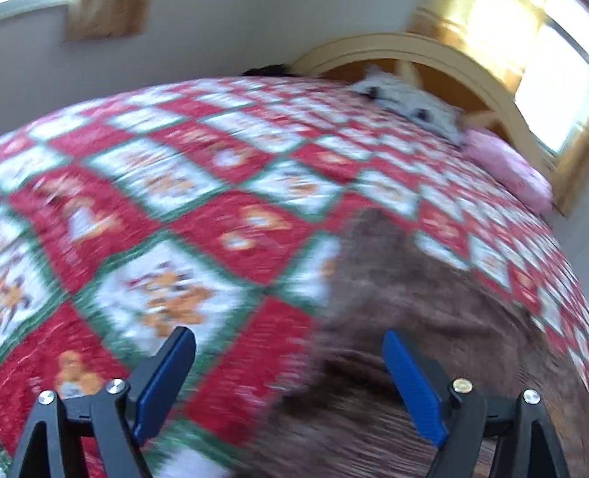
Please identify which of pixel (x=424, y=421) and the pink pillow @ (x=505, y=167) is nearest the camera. Pixel (x=424, y=421)
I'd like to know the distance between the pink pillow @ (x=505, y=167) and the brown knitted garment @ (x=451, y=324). Roughly 126 cm
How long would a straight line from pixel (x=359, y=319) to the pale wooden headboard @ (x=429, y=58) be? Roughly 168 cm
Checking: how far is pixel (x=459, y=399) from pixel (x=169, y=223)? Roughly 21 cm
